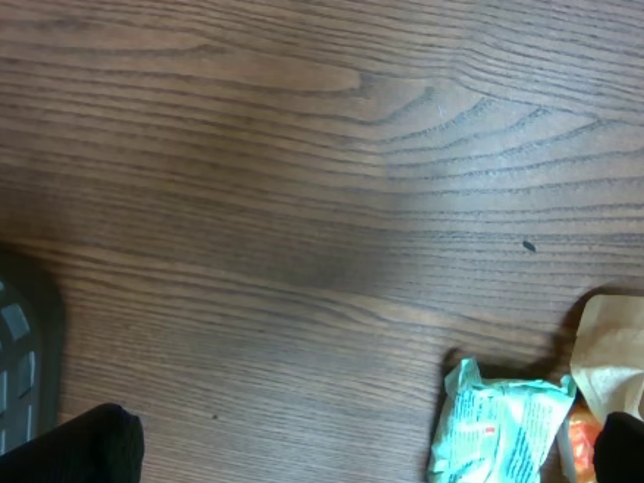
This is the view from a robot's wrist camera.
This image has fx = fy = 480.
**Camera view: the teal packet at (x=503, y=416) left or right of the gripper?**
right

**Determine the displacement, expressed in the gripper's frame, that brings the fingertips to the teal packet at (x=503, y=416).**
right 78 mm, down 120 mm, forward 131 mm

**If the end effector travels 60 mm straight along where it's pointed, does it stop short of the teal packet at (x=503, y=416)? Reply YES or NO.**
YES

